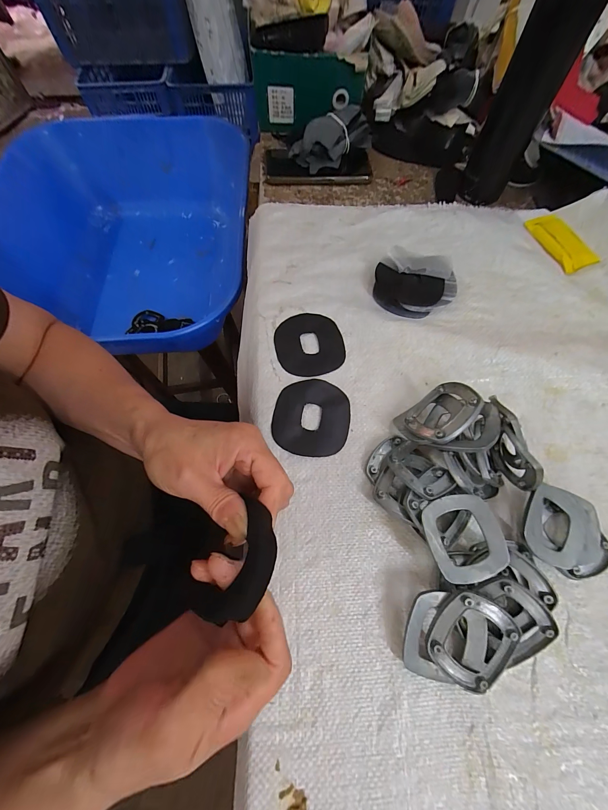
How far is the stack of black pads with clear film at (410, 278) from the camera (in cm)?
36.9
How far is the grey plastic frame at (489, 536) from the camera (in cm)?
23.7
